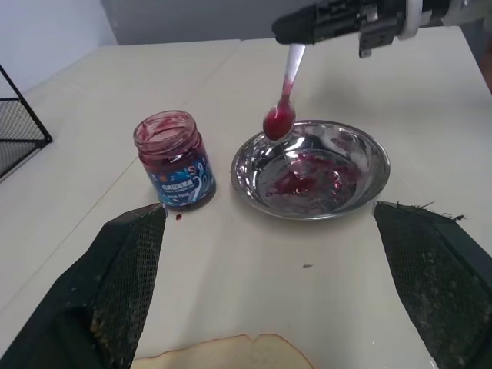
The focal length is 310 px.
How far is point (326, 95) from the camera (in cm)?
39.8
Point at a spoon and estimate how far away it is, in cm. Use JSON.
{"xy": [279, 119], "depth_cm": 29.0}
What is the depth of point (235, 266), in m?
0.23
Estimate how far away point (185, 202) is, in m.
0.27
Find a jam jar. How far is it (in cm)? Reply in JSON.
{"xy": [167, 140], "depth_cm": 23.7}
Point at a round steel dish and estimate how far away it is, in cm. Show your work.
Position in the image: (334, 168)
Opposite edges: (231, 170), (389, 170)
Span in pixels = 389 - 231 = 158 px
True span: about 13.4 cm
Depth = focal length * true span / span in pixels = 310 * 13.4 / 158 = 26.3 cm
